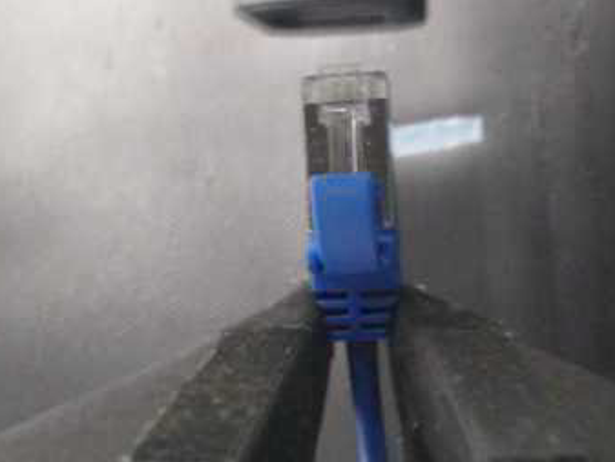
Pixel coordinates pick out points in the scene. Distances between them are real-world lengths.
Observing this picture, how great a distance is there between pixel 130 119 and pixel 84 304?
0.135 ft

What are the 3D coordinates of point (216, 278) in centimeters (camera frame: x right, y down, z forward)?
(-1.8, 1.0, 23.9)

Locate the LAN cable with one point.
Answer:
(353, 251)

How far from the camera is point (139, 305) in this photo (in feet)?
0.788

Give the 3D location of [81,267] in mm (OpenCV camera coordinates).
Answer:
(-46, 8, 245)

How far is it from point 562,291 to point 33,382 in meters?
0.106

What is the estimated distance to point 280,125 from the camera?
0.247 metres

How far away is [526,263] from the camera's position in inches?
8.98

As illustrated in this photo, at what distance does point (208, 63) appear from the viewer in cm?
25.5

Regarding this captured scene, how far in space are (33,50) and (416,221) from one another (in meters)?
0.095

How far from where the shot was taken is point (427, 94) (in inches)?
9.56

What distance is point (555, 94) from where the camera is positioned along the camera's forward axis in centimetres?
23.8

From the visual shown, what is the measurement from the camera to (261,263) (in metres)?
0.238

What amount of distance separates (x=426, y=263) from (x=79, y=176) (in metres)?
0.076

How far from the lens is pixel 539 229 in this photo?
23.0 centimetres
